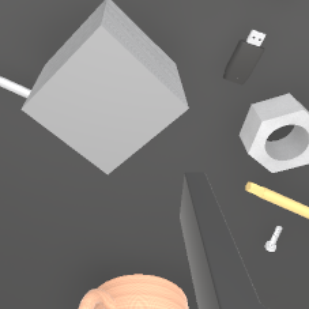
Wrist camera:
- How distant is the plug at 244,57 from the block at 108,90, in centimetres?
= 8.5
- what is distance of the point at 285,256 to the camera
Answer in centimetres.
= 30.3
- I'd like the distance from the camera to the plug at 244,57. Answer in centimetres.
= 19.4
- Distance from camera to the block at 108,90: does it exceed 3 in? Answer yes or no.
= Yes
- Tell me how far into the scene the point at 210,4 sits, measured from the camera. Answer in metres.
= 0.182
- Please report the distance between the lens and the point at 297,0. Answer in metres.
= 0.185
